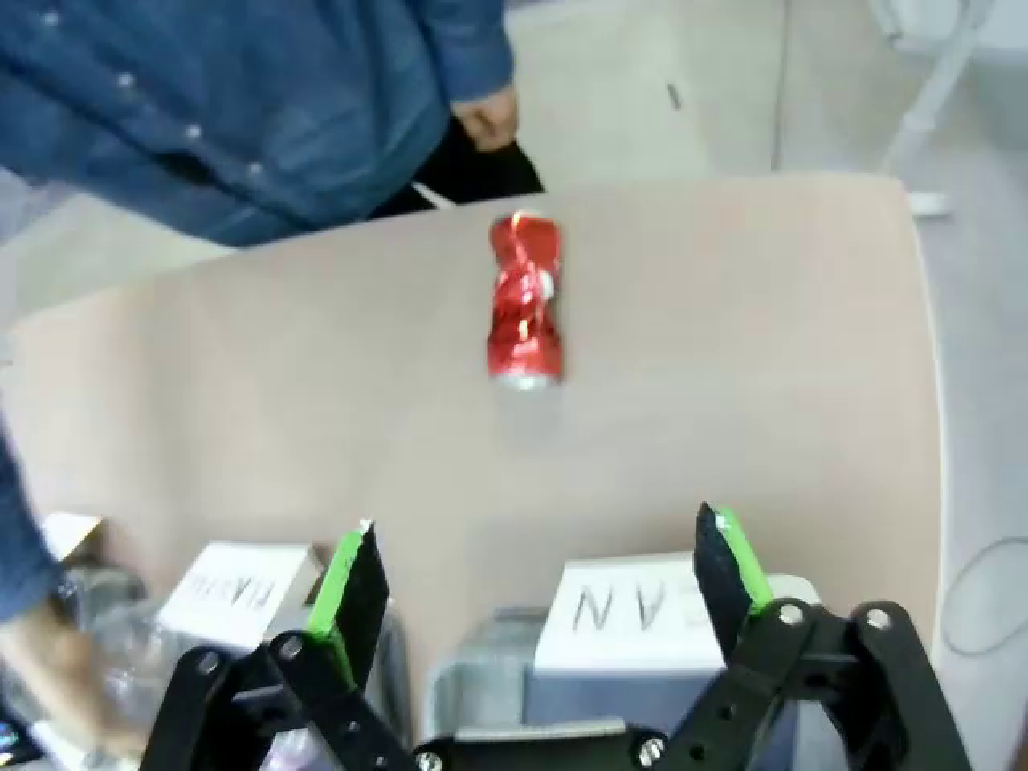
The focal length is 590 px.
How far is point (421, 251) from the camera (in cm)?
50.1
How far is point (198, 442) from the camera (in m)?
0.548
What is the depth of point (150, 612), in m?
0.436
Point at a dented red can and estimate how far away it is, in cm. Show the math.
Location: (526, 322)
Edge pixels: (491, 299), (552, 299)
Size in pixels = 552 - 491 = 61 px
Real size: about 4.5 cm
Depth = focal length * real size / size in pixels = 590 * 4.5 / 61 = 43.5 cm
